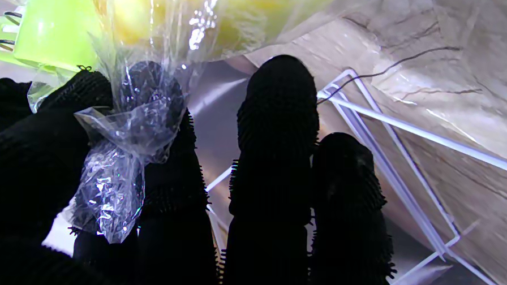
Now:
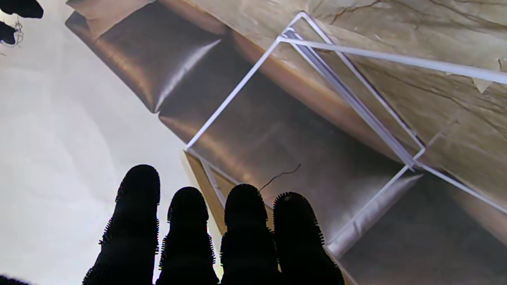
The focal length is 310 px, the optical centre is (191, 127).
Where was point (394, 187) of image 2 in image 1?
[419, 274]
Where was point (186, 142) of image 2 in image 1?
hidden
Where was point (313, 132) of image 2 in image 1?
hidden
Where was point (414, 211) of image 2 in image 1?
out of view
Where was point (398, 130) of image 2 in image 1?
[434, 215]
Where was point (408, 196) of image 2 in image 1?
out of view
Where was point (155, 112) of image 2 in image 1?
hidden
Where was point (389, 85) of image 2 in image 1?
[440, 170]
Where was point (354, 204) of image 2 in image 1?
out of view
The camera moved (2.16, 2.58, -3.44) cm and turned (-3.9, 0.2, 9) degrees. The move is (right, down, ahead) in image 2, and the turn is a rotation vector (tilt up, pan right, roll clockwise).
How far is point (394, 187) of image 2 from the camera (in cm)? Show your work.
Match in image 1: (419, 274)
Lens distortion: small
Corrected for the turn = (419, 274) rotated by (3.9, -0.2, -9) degrees = (430, 213)
Shift in x = 430 - 394 = 36 px
Pixels from centre = 430 - 191 = 239 px
Depth = (focal length * move right - pixels from centre * move ahead) / shift = (310 * 2.16 - 239 * (-3.44)) / 36 = (669.6 - (-822.16)) / 36 = 1491.76 / 36 = 41.4 cm
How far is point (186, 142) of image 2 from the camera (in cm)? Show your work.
Match in image 1: hidden, so can't triangulate
Depth by eye ≈ 55.9 cm
